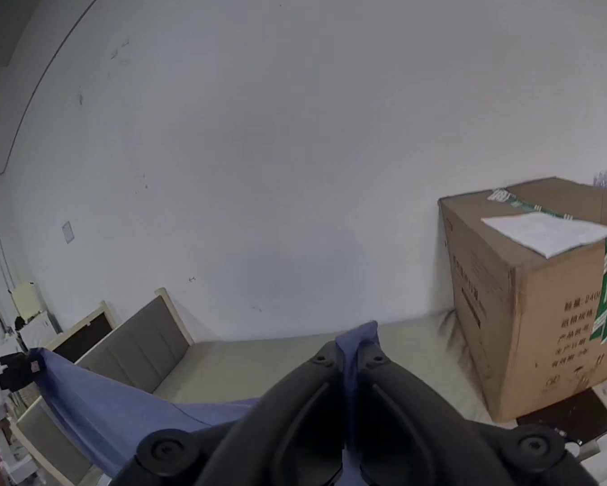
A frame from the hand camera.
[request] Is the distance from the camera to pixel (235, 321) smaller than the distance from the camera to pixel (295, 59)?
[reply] No.
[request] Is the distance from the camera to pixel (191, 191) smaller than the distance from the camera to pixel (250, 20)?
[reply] No.
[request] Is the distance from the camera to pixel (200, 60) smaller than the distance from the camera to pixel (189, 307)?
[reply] Yes.
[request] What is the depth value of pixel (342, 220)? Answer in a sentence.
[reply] Its depth is about 101.1 centimeters.
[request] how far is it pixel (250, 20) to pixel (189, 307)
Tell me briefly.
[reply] Roughly 150.5 centimeters.
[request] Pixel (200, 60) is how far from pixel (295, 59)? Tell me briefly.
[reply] Estimated: 47.7 centimeters.
